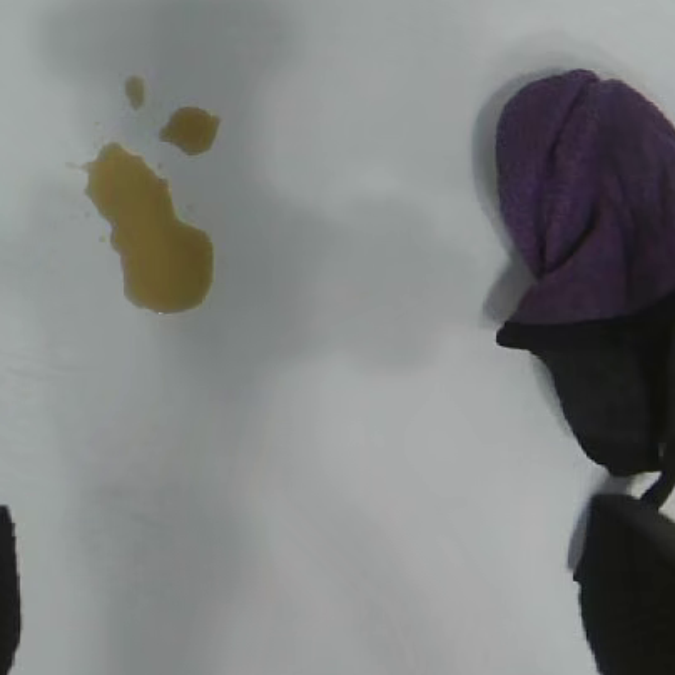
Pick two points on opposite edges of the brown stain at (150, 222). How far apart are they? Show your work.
Physical span: about 7.2 cm
Endpoints: (121, 146), (184, 310)
Apparent span = sqrt((184 - 121)^2 + (310 - 146)^2) = 176 px
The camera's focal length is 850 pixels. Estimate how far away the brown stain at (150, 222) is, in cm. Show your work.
Depth = focal length * physical span / apparent span = 850 * 7.2 / 176 = 34.8 cm
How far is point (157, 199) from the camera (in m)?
0.342
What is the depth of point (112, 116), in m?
0.349
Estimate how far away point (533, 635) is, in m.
0.292
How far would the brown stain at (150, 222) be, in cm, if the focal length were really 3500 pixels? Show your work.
Depth = focal length * physical span / apparent span = 3500 * 7.2 / 176 = 143.2 cm
